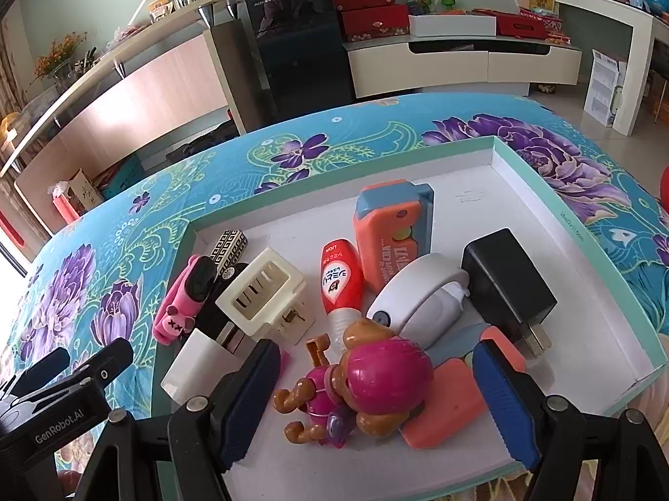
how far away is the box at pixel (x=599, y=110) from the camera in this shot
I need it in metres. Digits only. 1.098
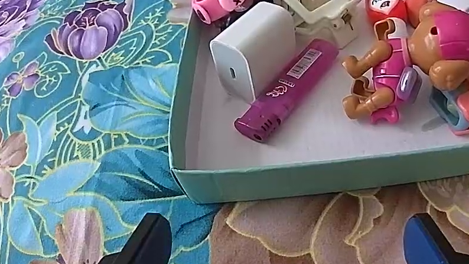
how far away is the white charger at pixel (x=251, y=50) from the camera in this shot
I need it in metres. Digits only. 0.182
